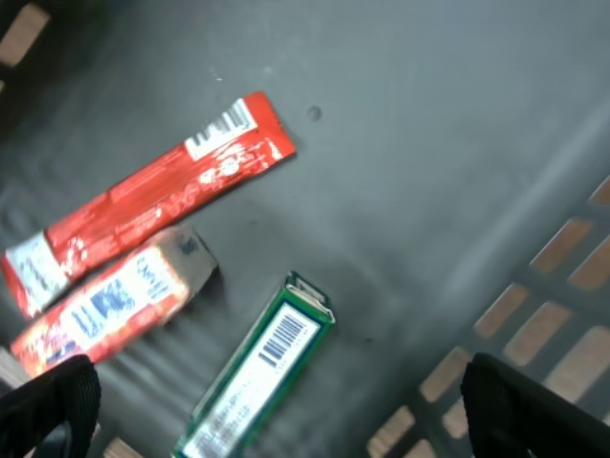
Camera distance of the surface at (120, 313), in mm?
158 millimeters

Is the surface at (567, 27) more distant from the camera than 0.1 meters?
yes

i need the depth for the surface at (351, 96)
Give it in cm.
19.4 centimeters

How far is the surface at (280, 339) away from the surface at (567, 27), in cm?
18.8 centimeters

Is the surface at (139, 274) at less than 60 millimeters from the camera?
no

